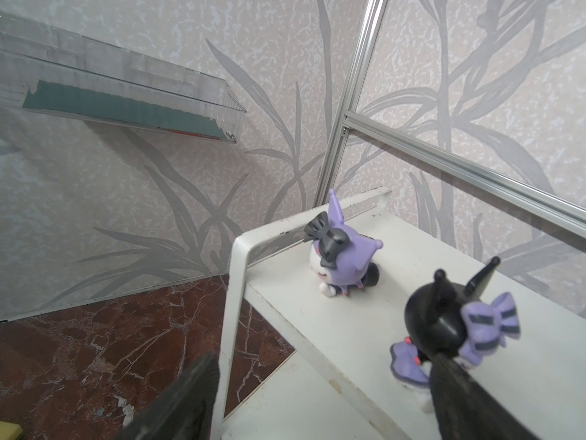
> A bar sliding in from the right side of the image would reach which one last, the purple figurine at (340, 259) or the purple bow at (484, 326)?
the purple figurine
> If the purple figurine at (340, 259) tows the purple bow at (484, 326) behind it, which way is the pair heading in the image, left or right?
left
> Does reaching the purple bow at (484, 326) with the camera take a longer move than reaching the purple figurine at (340, 259)?
no
